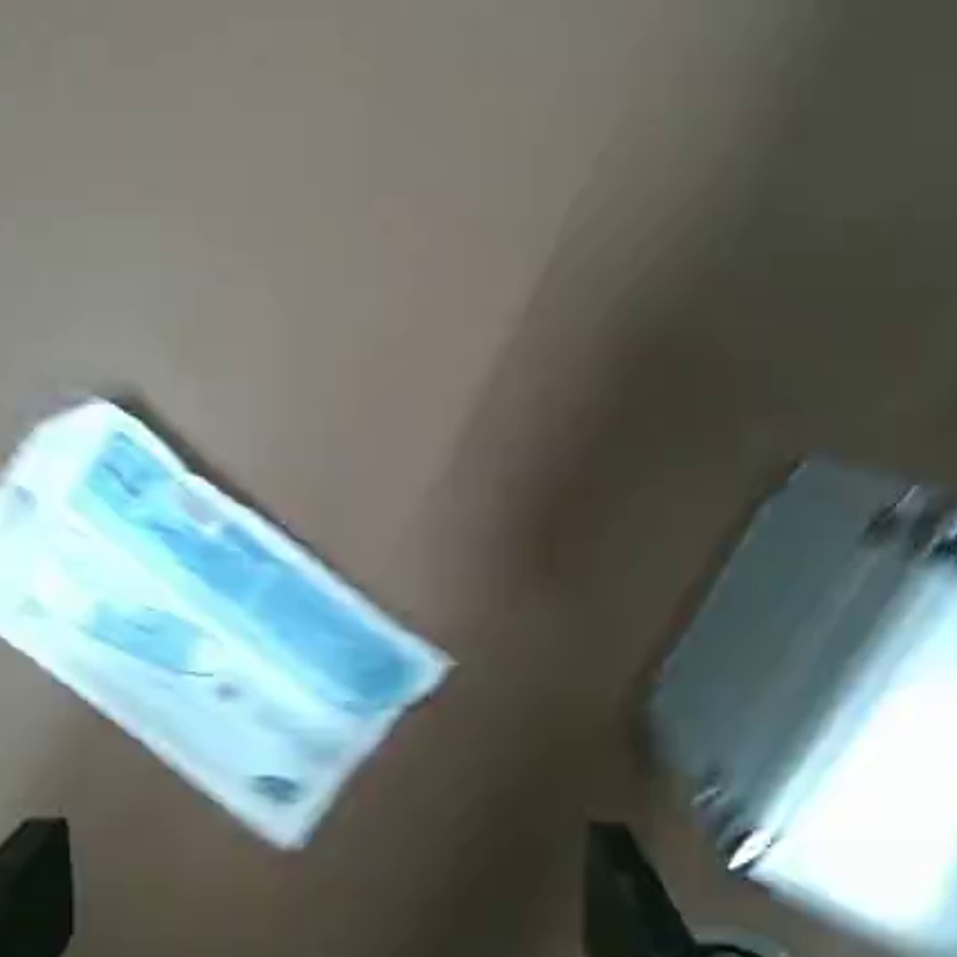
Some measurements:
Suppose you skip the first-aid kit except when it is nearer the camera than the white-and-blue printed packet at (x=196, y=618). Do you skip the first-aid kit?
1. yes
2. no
2
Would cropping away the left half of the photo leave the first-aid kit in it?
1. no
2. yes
2
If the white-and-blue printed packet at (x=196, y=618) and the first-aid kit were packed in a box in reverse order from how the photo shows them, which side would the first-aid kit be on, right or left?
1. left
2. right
1
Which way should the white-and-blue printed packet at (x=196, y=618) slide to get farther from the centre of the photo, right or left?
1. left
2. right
1
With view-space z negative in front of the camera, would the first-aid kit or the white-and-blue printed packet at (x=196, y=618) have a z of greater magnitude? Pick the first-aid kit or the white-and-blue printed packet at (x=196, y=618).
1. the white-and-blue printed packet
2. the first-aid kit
1
